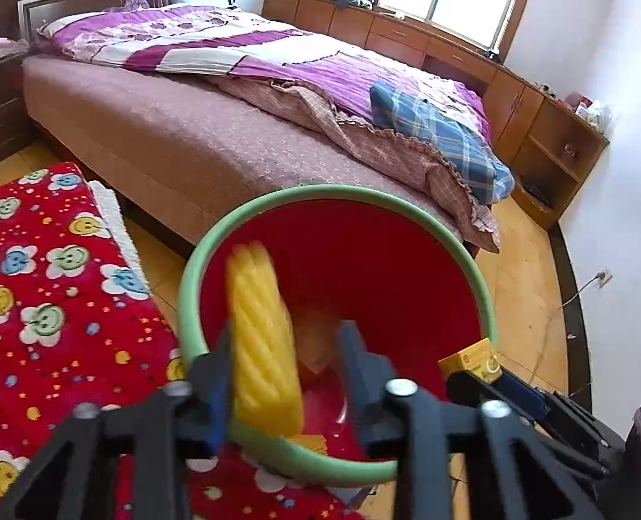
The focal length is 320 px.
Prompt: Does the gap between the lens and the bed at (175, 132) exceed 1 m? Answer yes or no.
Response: no

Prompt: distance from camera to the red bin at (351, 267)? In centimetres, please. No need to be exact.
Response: Around 34 cm.

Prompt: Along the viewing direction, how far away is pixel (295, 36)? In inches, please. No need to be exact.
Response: 60 in or so.

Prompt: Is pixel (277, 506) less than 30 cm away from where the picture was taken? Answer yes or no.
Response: yes

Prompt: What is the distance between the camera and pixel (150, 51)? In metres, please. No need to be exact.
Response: Around 0.78 m.

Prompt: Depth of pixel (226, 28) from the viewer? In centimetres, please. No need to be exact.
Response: 129 cm or so.

